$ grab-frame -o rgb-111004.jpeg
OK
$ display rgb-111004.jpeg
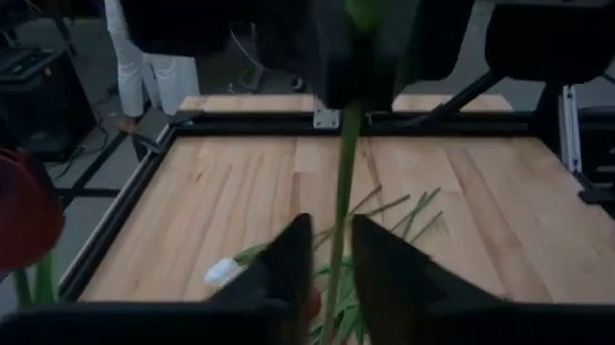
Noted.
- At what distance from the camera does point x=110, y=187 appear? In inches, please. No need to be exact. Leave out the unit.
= 74
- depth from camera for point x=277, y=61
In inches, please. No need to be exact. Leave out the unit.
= 5
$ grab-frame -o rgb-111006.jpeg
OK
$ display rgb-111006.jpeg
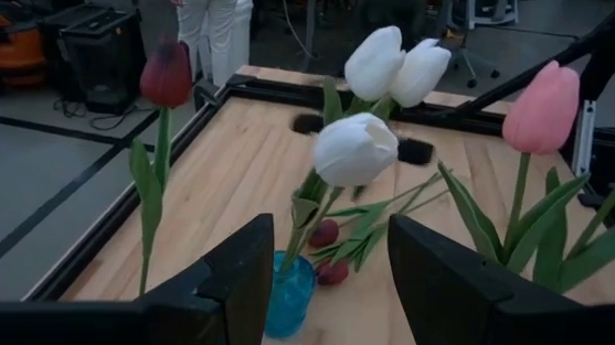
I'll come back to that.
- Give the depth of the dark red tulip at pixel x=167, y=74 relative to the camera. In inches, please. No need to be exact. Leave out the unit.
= 9
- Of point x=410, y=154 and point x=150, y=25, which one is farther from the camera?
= point x=150, y=25
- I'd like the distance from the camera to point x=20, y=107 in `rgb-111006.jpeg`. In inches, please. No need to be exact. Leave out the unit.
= 89
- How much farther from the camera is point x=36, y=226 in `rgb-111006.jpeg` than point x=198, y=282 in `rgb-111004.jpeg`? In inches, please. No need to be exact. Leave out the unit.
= 43
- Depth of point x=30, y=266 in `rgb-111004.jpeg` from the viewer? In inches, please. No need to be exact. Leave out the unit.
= 5
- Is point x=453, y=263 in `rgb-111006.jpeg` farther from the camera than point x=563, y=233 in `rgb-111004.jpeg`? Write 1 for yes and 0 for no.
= 0
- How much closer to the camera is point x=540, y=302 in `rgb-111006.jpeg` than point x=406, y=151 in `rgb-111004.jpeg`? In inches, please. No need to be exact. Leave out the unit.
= 24
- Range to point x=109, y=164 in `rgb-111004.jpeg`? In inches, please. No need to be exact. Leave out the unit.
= 80
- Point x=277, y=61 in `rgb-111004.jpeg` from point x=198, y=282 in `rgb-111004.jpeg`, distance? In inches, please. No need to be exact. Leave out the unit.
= 15
